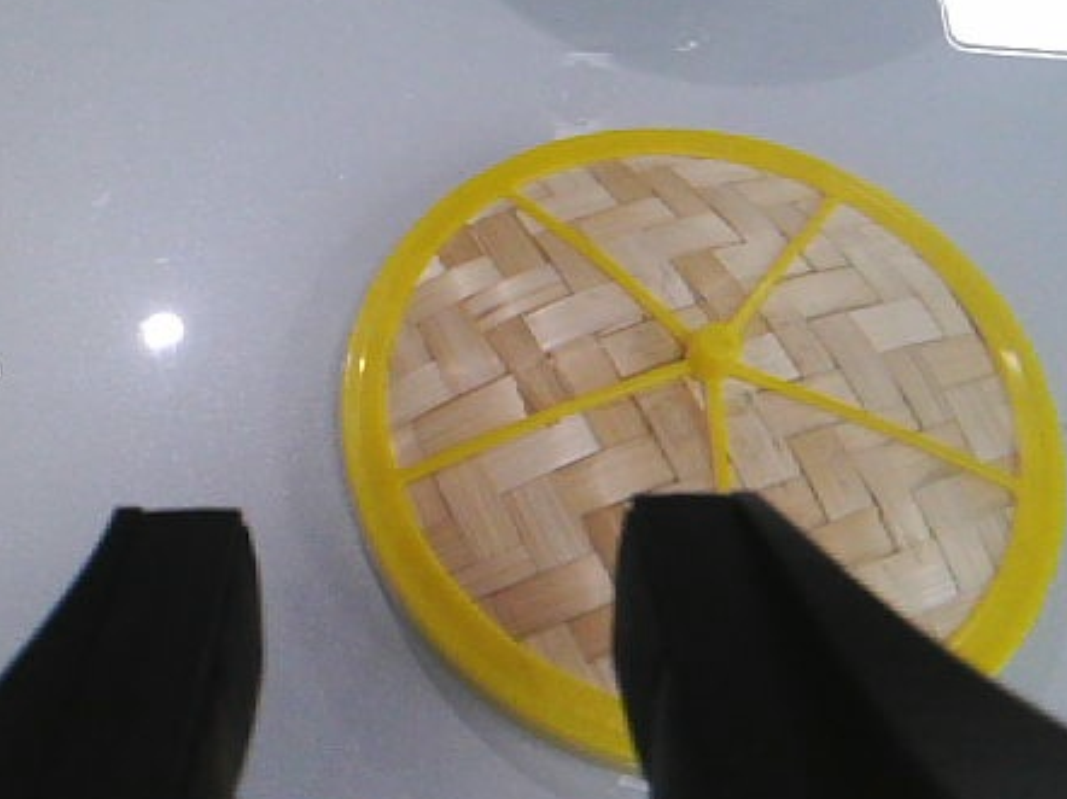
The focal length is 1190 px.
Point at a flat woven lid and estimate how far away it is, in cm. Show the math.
Location: (703, 416)
Endpoints: (358, 508), (1031, 347)
Apparent size = √((1031 - 358)² + (508 - 347)²) = 692 px
Physical size ≈ 22.1 cm
Distance = focal length × physical size / apparent size = 1190 × 22.1 / 692 = 38.0 cm
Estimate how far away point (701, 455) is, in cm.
34.2
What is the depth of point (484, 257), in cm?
39.3
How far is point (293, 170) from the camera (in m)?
0.444
